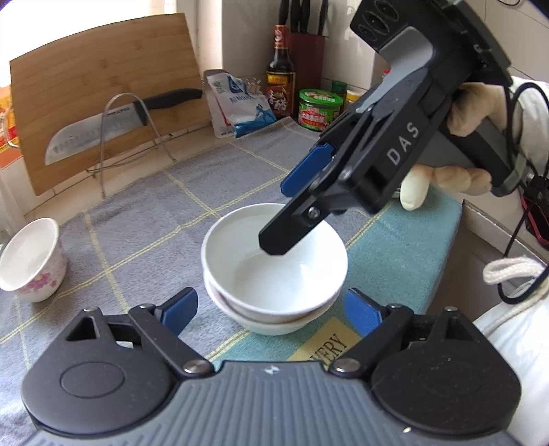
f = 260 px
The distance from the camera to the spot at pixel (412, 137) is 0.083 meters.
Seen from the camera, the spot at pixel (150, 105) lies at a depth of 0.348 meters.
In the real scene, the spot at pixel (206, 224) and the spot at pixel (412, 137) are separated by 0.260 meters, point to point.
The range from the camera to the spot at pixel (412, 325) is 0.089 meters.
